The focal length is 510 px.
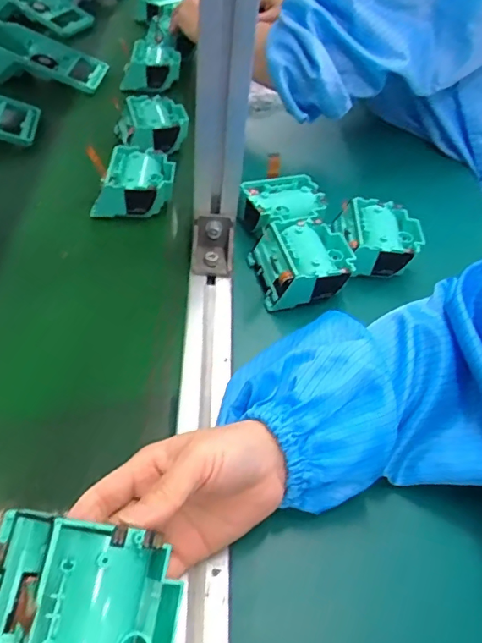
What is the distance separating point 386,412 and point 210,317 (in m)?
0.177

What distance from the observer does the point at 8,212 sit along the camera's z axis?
0.511 meters

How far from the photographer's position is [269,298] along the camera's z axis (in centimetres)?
44.2

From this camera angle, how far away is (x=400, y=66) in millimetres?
501

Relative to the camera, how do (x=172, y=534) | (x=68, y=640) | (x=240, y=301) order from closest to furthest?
(x=68, y=640), (x=172, y=534), (x=240, y=301)

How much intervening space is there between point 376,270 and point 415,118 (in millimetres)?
272

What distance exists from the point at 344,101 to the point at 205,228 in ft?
0.713

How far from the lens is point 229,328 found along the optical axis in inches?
16.78

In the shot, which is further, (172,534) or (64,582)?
(172,534)

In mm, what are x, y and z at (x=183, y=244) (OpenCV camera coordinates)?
(-56, -74, 492)

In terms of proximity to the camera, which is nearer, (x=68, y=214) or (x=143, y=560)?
(x=143, y=560)

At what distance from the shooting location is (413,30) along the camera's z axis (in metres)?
0.513

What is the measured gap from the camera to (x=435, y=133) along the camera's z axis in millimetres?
624

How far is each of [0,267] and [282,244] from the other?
0.853ft

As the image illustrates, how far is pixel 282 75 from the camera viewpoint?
53.6 cm

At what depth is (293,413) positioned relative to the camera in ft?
0.993

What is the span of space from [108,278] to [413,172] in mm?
433

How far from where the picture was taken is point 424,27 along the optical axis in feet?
1.711

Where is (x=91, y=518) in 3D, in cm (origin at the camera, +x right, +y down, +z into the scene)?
(-7.6, 10.0, 25.8)

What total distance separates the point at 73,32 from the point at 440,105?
0.596m

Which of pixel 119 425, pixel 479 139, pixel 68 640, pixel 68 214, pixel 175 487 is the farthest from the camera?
pixel 479 139

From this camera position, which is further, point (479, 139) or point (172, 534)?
point (479, 139)

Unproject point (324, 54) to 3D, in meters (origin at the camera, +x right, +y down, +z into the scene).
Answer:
(0.083, -0.266, 0.508)
